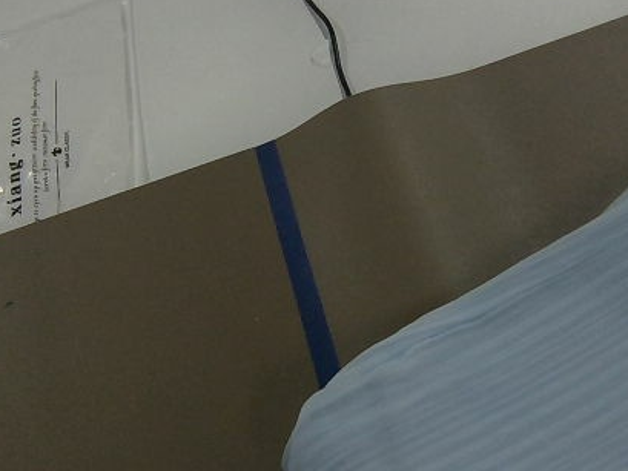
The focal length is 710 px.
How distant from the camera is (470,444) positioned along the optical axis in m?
0.250

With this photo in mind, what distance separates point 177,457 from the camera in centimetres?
27.9

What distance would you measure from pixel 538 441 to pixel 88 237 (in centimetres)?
21.4

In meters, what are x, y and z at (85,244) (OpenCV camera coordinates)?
(-0.107, 0.004, 0.332)

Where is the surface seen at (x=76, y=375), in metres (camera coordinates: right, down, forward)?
(-0.102, 0.060, 0.304)

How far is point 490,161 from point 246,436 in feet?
0.501

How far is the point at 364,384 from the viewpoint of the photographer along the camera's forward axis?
252 mm

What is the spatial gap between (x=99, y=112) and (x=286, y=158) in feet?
0.756

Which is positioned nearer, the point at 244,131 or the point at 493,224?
the point at 493,224

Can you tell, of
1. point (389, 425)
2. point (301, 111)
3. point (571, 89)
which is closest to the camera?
point (389, 425)

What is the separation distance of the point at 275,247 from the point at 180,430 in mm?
85

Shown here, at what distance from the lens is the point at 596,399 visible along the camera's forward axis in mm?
259

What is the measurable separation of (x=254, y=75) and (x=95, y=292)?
0.226 m

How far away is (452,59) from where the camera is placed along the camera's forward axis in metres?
0.465

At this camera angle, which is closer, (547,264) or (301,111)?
(547,264)

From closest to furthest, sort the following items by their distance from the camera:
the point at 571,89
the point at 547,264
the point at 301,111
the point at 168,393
the point at 547,264 < the point at 168,393 < the point at 571,89 < the point at 301,111

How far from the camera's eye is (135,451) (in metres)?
0.284

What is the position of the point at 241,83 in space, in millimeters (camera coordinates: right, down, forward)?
(-50, -105, 490)

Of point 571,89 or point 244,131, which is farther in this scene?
point 244,131

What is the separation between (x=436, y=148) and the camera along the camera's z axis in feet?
1.030

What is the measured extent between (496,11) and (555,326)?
0.908 ft

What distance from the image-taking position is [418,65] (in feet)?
1.536

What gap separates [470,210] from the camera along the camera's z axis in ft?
0.982
